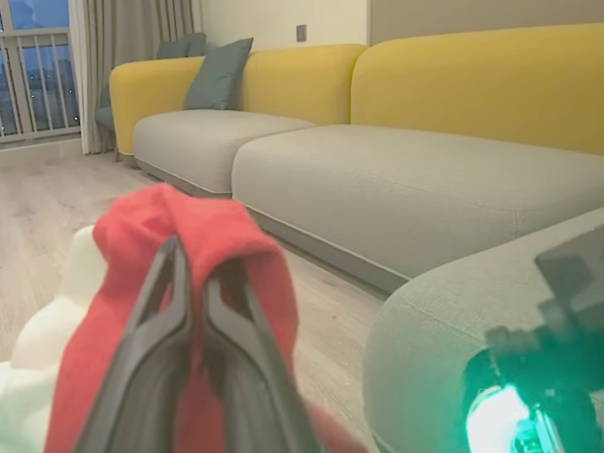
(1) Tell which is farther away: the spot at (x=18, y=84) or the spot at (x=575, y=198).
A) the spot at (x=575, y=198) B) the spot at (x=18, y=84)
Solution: B
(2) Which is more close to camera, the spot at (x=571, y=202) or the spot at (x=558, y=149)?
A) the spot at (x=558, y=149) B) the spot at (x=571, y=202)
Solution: B
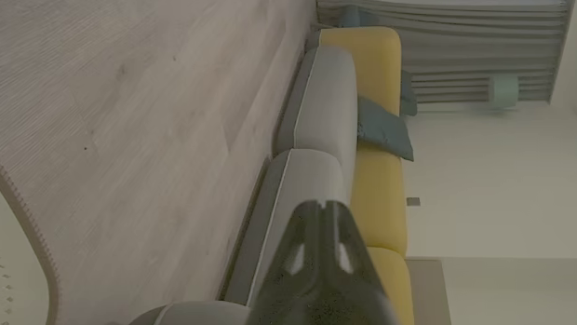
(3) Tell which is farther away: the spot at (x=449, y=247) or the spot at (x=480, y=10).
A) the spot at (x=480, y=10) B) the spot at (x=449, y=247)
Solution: A
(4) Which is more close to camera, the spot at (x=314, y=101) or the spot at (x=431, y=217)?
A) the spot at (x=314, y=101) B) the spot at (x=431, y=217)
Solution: A
